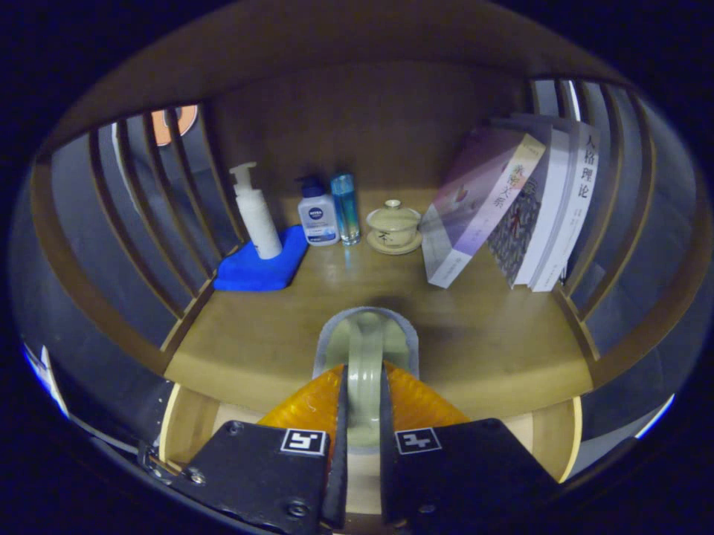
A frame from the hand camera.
What is the distance between the wooden countertop near 476,349 and the blue cloth near 256,270, measured point to point, in cm? 31.8 cm
Give me the depth of the slim blue bottle near 346,208. (Unit: cm) 36.7 cm
What is the depth value of pixel 297,350, in cm? 24.7 cm
How much farther than the wooden countertop near 476,349 is the white pump bottle near 256,212 from the camera, in cm? 11.9 cm
Looking at this photo, is the pale green cup near 366,349 or the blue cloth near 256,270 farther from where the picture was taken? the blue cloth
In this picture, how far from the camera is the lidded teacup near 394,226, in cm? 33.2 cm
